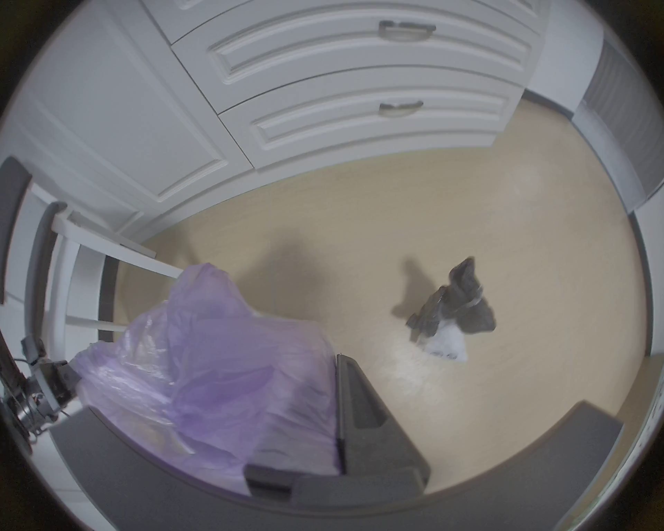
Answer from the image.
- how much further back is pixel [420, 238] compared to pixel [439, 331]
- About 12.7 cm further away.
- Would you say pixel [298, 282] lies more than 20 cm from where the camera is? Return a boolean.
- true
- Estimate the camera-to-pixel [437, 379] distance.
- That's 30.6 cm.
